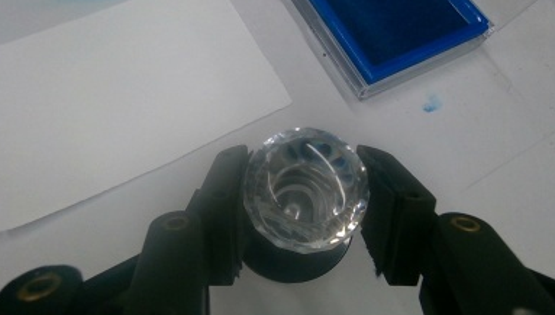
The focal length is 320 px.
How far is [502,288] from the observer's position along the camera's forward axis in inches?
2.06

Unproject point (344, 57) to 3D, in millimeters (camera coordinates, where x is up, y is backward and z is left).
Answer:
(54, -170, -36)

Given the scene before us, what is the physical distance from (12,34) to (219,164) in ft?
0.553

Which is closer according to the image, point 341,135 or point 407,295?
point 407,295

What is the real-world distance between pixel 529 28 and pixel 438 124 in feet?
0.330

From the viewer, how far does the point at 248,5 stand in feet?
0.631

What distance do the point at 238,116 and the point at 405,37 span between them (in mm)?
101

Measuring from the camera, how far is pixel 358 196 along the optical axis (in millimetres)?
84

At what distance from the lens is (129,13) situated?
0.604ft

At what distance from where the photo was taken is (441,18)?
17.9 cm

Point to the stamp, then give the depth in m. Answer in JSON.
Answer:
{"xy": [306, 189], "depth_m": 0.087}

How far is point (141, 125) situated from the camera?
0.160 meters

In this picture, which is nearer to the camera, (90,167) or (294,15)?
(90,167)

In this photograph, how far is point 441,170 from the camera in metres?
0.163

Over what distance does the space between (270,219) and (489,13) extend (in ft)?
0.703

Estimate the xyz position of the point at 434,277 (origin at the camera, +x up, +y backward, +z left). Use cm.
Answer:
(-2.6, -6.9, -3.4)

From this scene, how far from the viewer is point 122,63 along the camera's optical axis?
17.2 cm

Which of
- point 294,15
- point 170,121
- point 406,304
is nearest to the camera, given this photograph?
point 406,304
